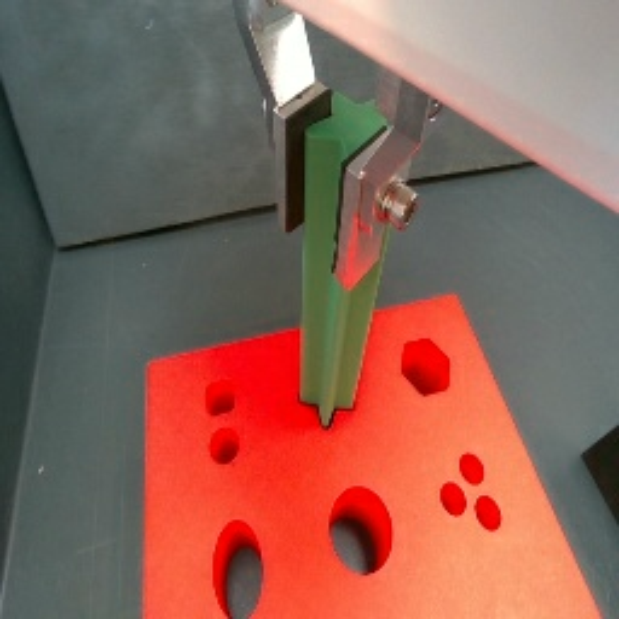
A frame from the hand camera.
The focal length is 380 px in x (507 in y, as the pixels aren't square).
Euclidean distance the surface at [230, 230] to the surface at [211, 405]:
170 millimeters
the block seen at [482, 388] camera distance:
253 millimeters
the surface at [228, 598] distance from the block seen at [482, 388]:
193 millimeters
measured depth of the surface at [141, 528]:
252 millimeters
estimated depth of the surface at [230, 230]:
384 millimeters
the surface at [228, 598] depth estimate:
233 millimeters
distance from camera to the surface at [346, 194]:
120 millimeters
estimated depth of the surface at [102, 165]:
356 millimeters
